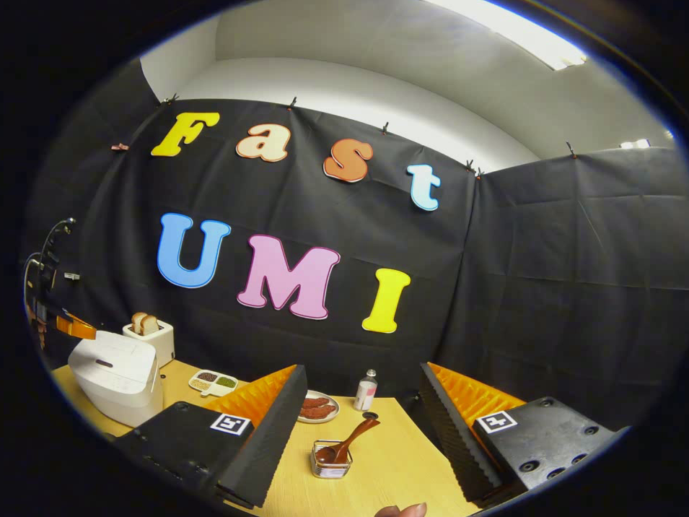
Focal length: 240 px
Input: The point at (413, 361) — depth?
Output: 36.8 inches
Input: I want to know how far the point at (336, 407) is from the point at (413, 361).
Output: 18.5 inches
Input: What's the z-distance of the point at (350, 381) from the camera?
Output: 34.1 inches
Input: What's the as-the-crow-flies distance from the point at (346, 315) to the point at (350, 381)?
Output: 13.7 inches
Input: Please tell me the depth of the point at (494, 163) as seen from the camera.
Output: 54.7 inches
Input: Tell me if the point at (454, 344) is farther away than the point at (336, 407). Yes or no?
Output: yes
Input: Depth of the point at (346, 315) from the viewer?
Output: 35.3 inches
